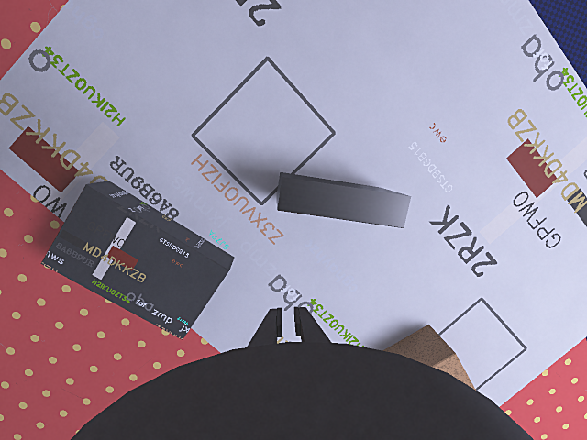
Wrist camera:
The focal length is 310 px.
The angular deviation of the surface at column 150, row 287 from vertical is 90°.
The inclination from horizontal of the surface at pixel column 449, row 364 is 1°.
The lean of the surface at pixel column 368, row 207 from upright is 90°.
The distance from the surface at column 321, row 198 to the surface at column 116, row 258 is 6.9 inches.
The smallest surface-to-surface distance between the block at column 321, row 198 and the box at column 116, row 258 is 2.8 inches.
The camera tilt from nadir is 12°.
